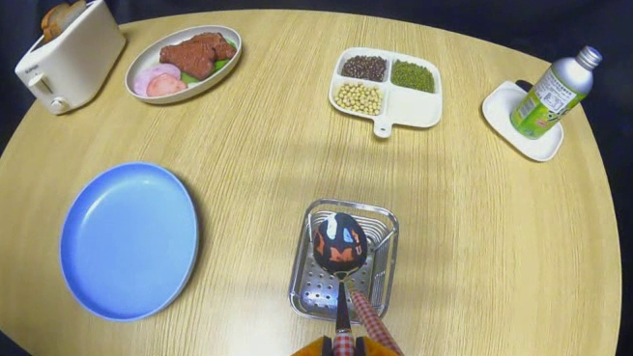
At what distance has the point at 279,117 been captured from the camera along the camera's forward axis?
1.374 feet

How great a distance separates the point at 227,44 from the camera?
467 mm

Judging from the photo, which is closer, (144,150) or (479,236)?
(479,236)

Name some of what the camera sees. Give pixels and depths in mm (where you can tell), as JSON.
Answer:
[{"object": "blue plate", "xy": [129, 239], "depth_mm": 328}, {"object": "green bottle", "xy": [555, 92], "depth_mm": 295}, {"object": "wire cutlery holder", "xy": [309, 292]}, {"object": "round wooden table", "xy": [510, 259], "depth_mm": 312}, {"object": "toaster", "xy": [71, 56]}, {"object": "spoon", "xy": [339, 244], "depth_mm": 193}]

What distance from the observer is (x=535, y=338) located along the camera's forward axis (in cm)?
26.0

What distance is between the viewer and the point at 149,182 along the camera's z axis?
0.359m

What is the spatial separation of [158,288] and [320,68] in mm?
411

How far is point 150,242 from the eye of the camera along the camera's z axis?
326 mm

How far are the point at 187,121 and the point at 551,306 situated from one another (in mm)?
561

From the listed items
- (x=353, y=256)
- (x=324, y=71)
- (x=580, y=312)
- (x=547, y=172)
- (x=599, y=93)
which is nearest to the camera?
(x=353, y=256)

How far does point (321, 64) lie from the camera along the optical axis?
1.553ft

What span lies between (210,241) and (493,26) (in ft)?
2.353

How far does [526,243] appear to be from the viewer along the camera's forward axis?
0.321 metres

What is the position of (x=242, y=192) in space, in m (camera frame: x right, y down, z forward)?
(-0.087, 0.018, 0.363)

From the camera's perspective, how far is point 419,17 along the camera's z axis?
0.584 metres

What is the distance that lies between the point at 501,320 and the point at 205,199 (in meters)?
0.381

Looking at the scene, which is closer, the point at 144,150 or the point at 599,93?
the point at 144,150

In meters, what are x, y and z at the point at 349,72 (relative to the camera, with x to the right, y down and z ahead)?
(0.045, -0.178, 0.440)
